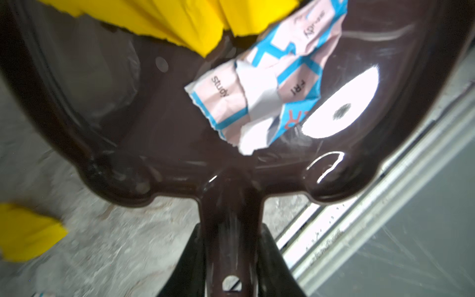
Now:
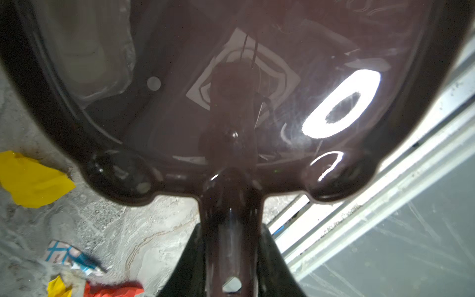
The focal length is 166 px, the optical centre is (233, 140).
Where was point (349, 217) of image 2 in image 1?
[334, 244]
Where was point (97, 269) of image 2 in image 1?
out of view
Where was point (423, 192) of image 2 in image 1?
[394, 217]
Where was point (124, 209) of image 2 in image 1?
[117, 252]
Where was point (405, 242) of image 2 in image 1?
[385, 263]
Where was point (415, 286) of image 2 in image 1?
out of view
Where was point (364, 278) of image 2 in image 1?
out of view
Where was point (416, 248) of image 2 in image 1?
[395, 268]
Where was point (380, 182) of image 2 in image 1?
[357, 209]
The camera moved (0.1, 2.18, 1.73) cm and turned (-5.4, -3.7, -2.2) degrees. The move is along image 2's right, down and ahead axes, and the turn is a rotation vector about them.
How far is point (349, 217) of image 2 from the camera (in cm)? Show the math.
Same point in image 1: (334, 244)
Lens distortion: small, but non-square pixels can throw off triangulation
Estimated depth ≈ 18.2 cm
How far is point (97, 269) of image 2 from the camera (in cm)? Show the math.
Same point in image 1: out of view, so can't triangulate
Estimated depth ≈ 20.8 cm
